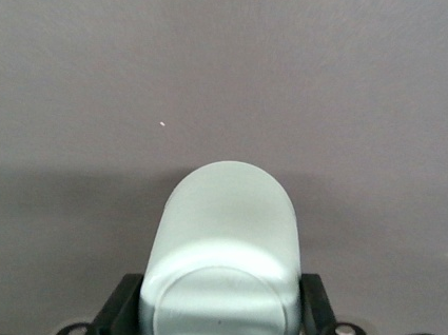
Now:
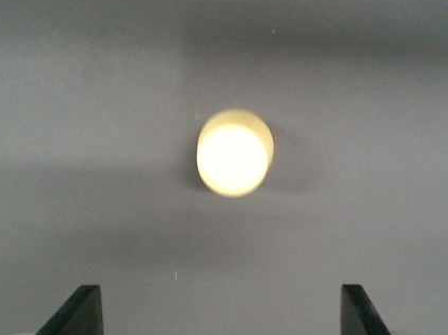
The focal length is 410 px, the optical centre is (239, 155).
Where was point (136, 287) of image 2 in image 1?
[103, 140]
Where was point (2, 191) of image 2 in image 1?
out of view
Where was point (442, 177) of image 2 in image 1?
out of view
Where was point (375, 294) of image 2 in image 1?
out of view
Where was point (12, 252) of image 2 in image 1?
out of view
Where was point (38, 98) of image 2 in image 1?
out of view
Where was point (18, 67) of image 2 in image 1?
out of view
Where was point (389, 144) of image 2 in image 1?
out of view
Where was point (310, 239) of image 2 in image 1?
[387, 60]
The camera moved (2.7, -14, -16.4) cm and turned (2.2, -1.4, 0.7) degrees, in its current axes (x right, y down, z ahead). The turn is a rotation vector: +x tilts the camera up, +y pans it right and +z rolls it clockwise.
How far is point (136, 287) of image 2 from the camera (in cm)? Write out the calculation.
In image 1: (103, 140)
Lens distortion: small
With the camera's turn undone = (103, 140) rotated by (-2.2, 1.4, -0.7) degrees = (114, 157)
Parallax in y = 157 − 287 = -130 px
Pixels from centre = 157 − 155 = 2 px
Depth = (focal length × move down − pixels from centre × move ahead) / parallax = (410 × (-14) − 2 × (-16.4)) / (-130) = (-5740 − (-32.8)) / (-130) = -5707.2 / (-130) = 43.9 cm
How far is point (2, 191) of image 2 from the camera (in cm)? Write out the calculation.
In image 1: out of view, so can't triangulate
Depth ≈ 42.5 cm
